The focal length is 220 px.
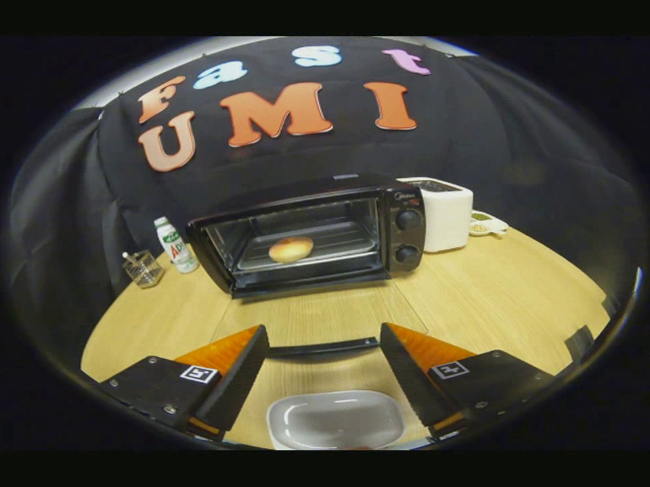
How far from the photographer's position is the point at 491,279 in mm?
307

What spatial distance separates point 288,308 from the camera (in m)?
0.342

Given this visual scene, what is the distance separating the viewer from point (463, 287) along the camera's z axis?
0.309m

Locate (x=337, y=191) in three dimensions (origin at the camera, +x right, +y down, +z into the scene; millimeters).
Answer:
(18, -84, 302)

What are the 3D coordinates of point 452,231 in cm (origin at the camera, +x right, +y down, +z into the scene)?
(25.3, -2.9, 38.8)

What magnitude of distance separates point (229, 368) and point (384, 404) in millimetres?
185

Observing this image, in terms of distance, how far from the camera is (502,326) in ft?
0.708

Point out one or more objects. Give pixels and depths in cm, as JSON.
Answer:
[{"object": "wooden table", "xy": [492, 291], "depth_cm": 28.0}]

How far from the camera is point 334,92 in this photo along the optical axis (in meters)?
0.606

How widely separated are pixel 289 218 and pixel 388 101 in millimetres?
628

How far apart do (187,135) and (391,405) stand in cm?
104.6

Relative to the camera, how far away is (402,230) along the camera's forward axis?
11.81 inches

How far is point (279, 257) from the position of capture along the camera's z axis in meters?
0.346

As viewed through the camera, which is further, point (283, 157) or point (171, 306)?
point (283, 157)

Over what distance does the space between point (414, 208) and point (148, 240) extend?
1193mm

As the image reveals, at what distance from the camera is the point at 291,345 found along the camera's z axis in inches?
10.70

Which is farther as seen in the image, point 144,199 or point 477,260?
point 144,199

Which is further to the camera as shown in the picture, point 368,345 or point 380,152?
point 380,152
